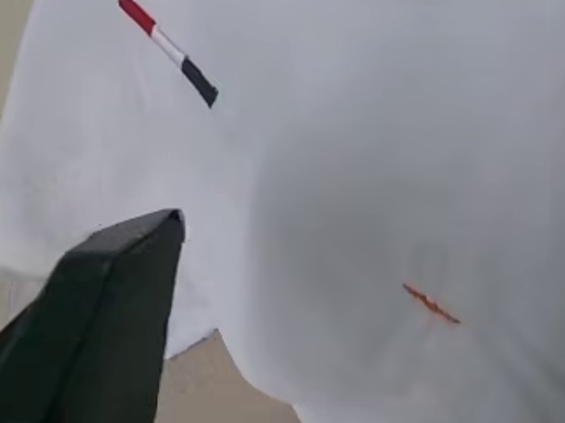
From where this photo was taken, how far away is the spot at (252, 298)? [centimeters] about 13.4 centimeters
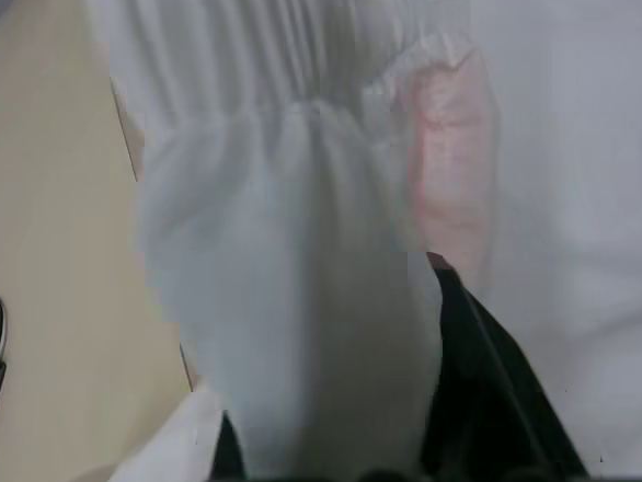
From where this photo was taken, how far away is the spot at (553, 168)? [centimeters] about 18.2 centimeters
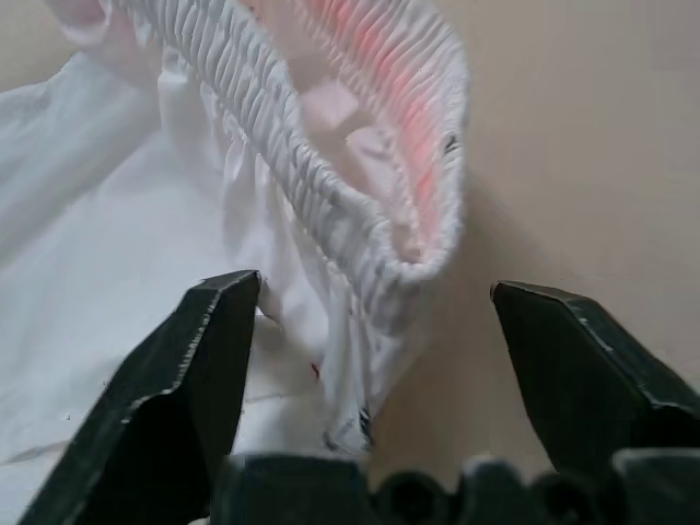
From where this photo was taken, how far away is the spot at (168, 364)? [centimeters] about 6.0 centimeters
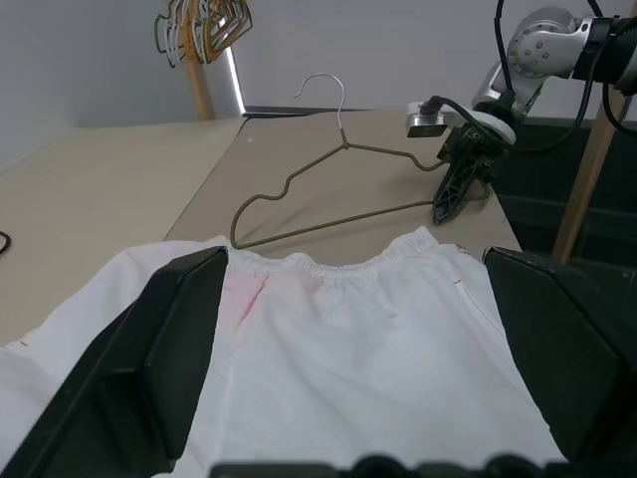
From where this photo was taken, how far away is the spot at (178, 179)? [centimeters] about 60.0 centimeters
